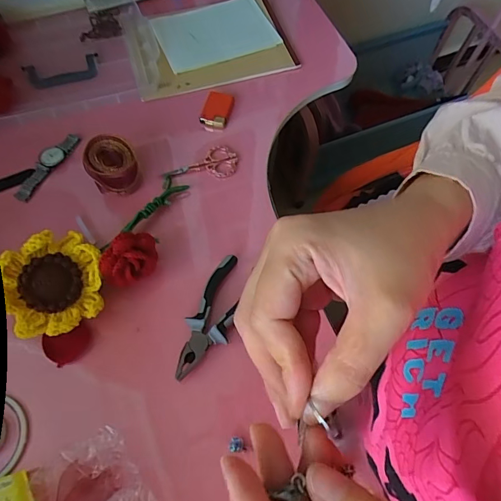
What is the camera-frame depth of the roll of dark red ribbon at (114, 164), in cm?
53.4
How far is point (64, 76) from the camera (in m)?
0.63
